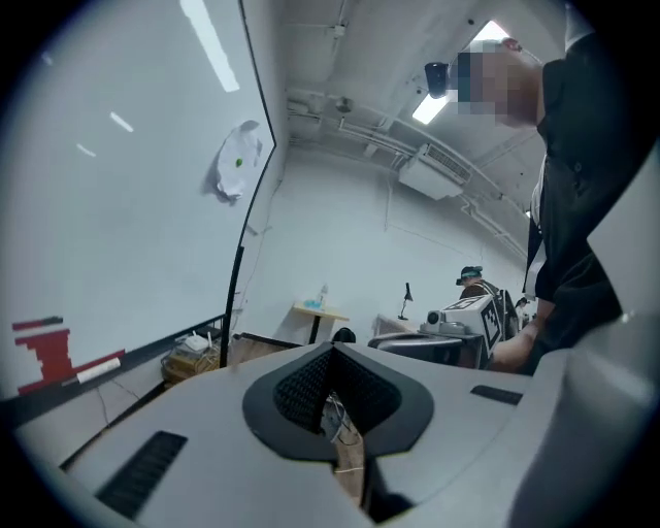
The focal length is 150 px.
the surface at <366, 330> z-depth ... 227.0 centimetres
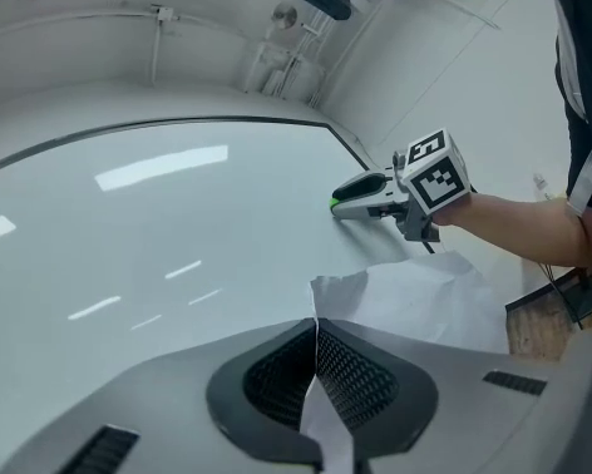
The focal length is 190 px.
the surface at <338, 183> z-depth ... 35.9 centimetres
